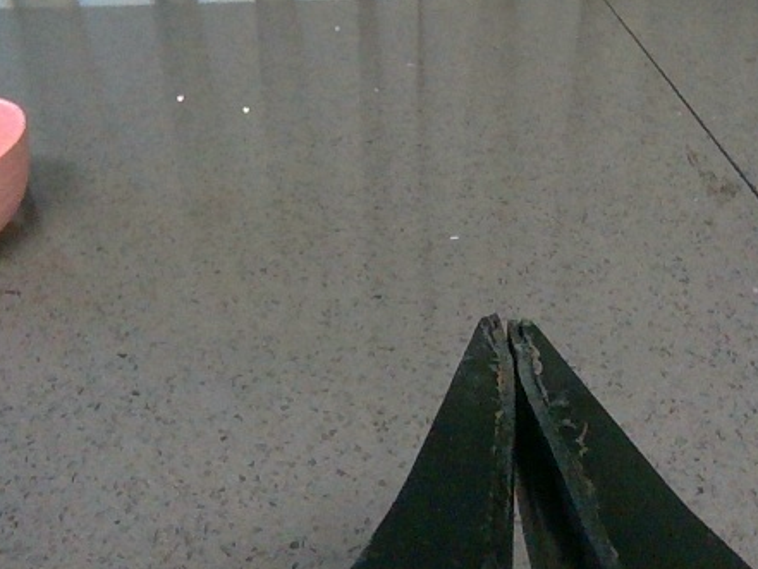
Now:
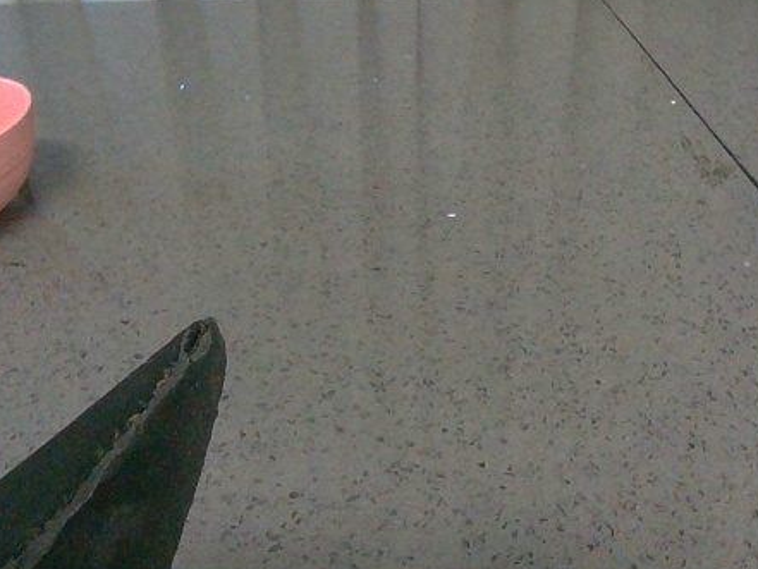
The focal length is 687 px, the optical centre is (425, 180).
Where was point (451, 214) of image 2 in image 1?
[453, 236]
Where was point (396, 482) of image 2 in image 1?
hidden
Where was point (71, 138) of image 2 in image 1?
[68, 154]
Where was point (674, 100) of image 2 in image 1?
[680, 111]
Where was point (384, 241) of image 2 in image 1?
[385, 266]
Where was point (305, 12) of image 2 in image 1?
[304, 17]
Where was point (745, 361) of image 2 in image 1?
[754, 397]
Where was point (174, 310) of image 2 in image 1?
[172, 342]
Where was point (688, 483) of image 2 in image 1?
hidden
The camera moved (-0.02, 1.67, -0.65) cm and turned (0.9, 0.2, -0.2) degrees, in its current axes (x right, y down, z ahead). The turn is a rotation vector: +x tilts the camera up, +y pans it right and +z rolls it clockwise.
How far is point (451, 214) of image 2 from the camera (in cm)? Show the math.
Match in image 1: (453, 236)
Lens distortion: small
Without the rotation = (453, 236) rotated by (-0.9, -0.2, 0.2) degrees = (450, 247)
Parallax in y = 247 - 214 = 33 px
Pixels from centre = 247 - 180 = 67 px
Depth = (focal length * move down - pixels from centre * move ahead) / parallax = (687 * 1.67 - 67 * (-0.65)) / 33 = (1147.29 - (-43.55)) / 33 = 1190.84 / 33 = 36.1 cm
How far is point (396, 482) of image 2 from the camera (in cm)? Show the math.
Match in image 1: hidden, so can't triangulate
Estimated depth ~ 22.0 cm
